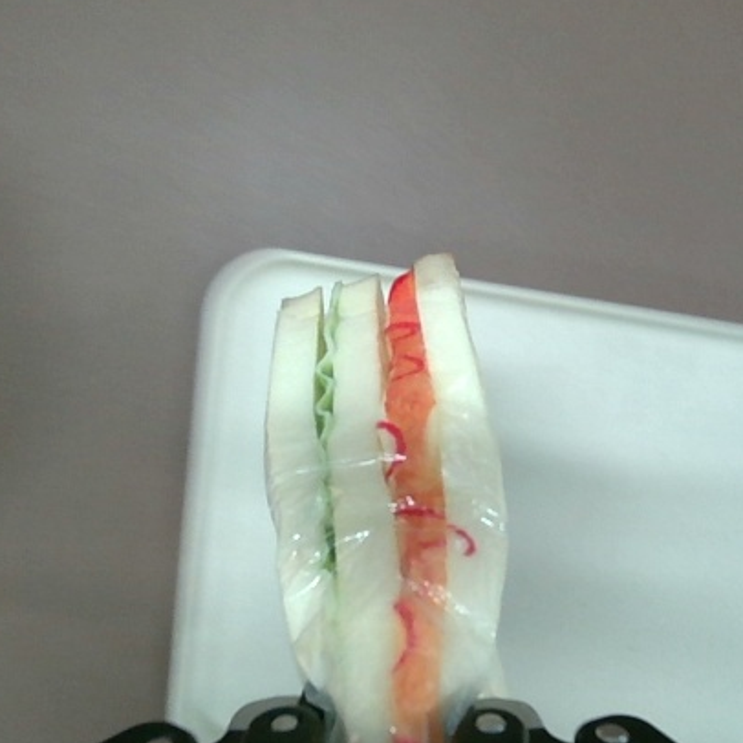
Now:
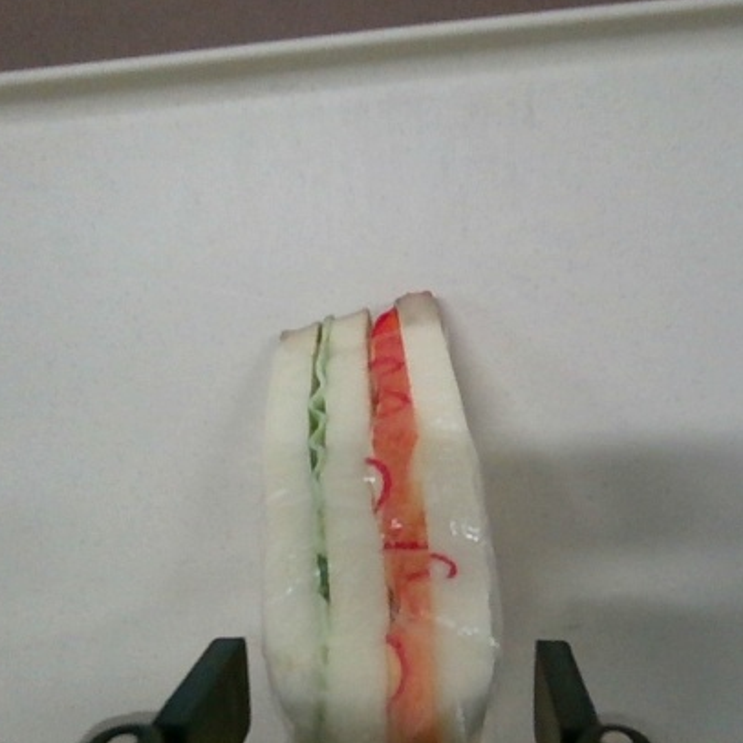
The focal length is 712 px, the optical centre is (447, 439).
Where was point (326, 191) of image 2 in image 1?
[572, 378]
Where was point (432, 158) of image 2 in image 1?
[635, 375]
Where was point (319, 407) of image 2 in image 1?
moved
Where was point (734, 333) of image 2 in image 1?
out of view
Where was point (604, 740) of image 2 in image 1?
on the gripper
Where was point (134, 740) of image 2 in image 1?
on the gripper
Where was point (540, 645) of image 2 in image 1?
on the gripper
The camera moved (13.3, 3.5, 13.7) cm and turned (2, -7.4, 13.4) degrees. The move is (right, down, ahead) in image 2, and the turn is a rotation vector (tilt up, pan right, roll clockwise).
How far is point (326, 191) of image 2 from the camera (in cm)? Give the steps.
In image 1: (572, 378)
Lens distortion: small
Corrected for the turn = (572, 378) rotated by (-2, 7.4, -13.4) degrees = (653, 362)
Parallax in x = 653 - 326 = 327 px
Pixels from centre = 653 - 447 = 206 px
Depth = (focal length * move right - pixels from centre * move ahead) / parallax = (712 * 13.3 - 206 * 13.7) / 327 = (9469.6 - 2822.2) / 327 = 6647.4 / 327 = 20.3 cm
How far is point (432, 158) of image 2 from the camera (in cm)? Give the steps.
In image 1: (635, 375)
Lens distortion: small
Corrected for the turn = (635, 375) rotated by (-2, 7.4, -13.4) degrees = (717, 343)
Parallax in x = 717 - 432 = 285 px
Pixels from centre = 717 - 447 = 270 px
Depth = (focal length * move right - pixels from centre * move ahead) / parallax = (712 * 13.3 - 270 * 13.7) / 285 = (9469.6 - 3699) / 285 = 5770.6 / 285 = 20.2 cm
